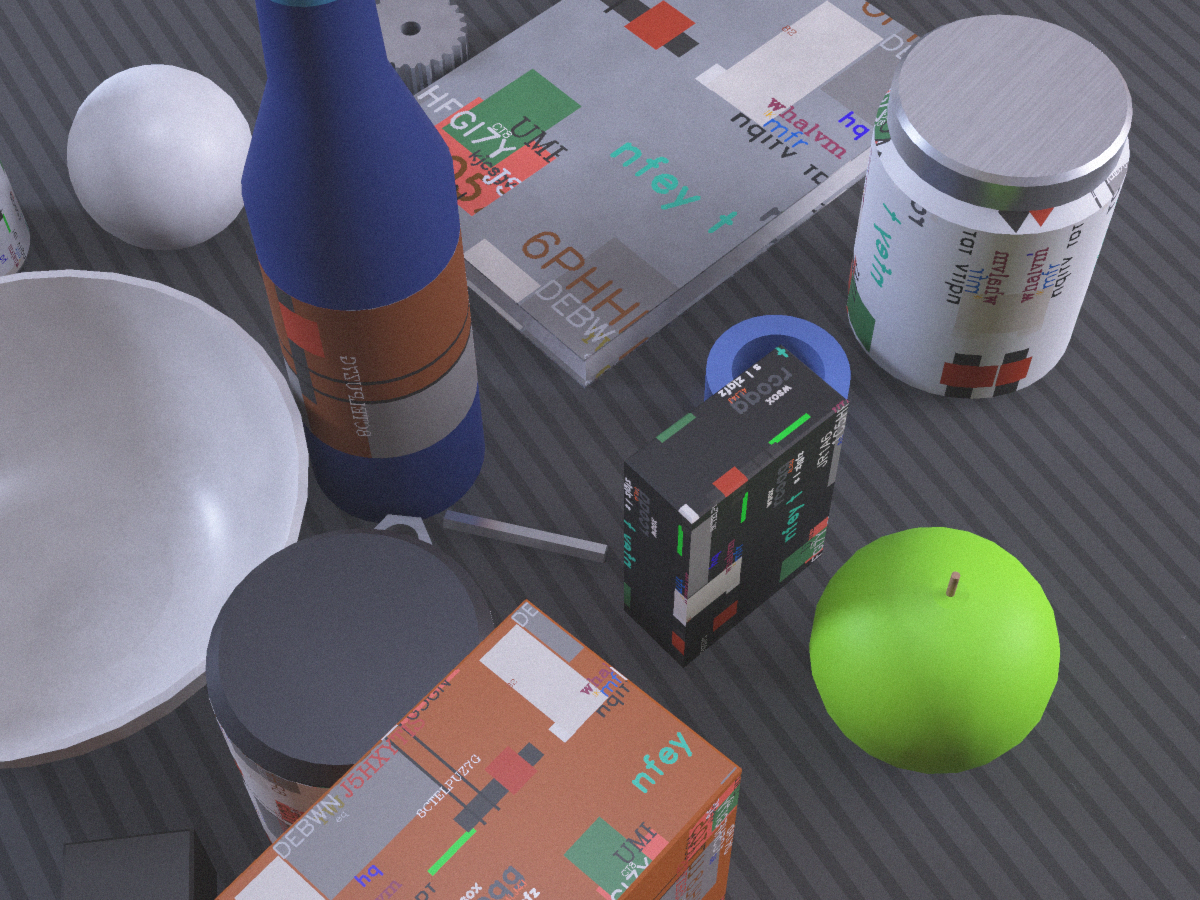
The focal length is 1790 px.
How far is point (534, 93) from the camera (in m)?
0.69
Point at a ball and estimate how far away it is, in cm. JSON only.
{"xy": [159, 157], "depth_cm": 62.0}
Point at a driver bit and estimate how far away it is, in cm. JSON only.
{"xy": [525, 536], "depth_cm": 59.2}
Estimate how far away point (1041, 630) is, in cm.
51.3
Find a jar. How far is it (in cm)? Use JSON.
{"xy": [986, 203], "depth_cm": 54.6}
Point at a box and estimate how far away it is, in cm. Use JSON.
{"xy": [730, 503], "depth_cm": 50.8}
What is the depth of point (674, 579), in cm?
53.2
